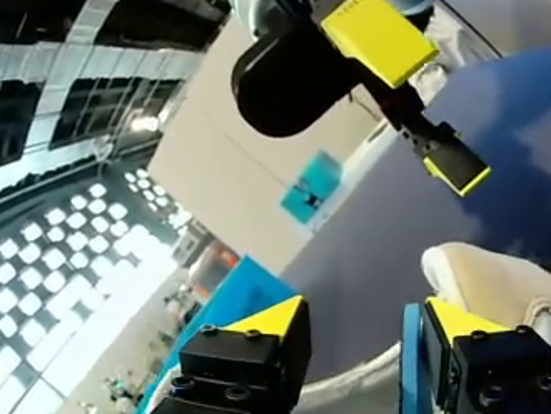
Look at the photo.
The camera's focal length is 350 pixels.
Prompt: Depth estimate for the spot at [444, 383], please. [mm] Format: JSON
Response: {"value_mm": 75}

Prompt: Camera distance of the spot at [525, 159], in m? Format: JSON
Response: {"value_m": 0.286}

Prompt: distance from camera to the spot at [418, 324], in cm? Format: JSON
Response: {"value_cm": 10.3}

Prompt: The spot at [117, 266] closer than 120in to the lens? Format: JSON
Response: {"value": false}

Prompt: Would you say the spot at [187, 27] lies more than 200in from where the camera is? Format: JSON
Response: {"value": true}

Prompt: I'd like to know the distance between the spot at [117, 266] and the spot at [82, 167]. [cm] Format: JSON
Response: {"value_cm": 229.1}

